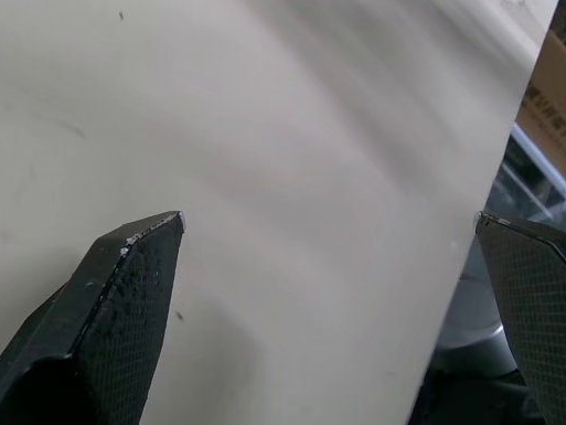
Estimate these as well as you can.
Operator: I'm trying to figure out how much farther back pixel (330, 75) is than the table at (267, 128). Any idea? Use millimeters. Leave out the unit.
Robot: 32
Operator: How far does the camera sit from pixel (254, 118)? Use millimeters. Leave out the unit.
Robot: 149
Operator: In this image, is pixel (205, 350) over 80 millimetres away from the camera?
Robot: Yes
